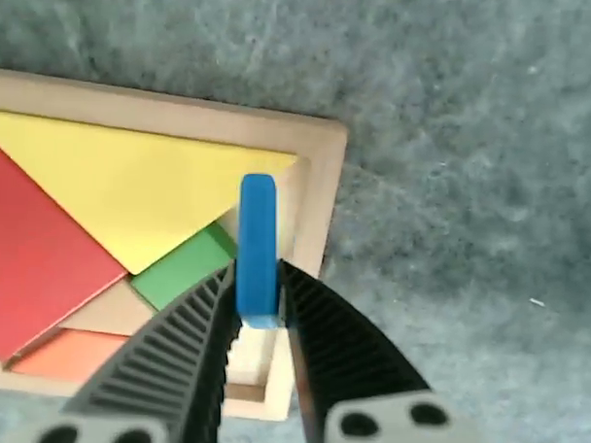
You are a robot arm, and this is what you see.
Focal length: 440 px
How far from the camera would you say the spot at pixel (330, 132) is? Answer in inches. -> 5.1 inches from the camera.
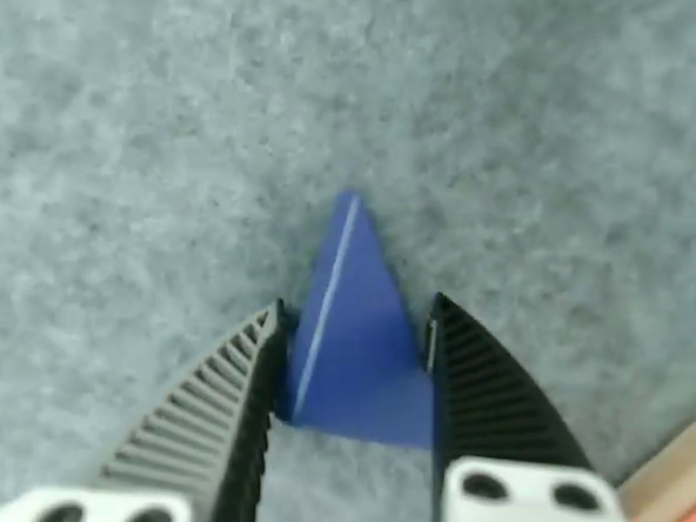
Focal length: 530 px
How far from the camera would you say the spot at pixel (654, 276) is? Answer in inches. -> 5.2 inches from the camera.
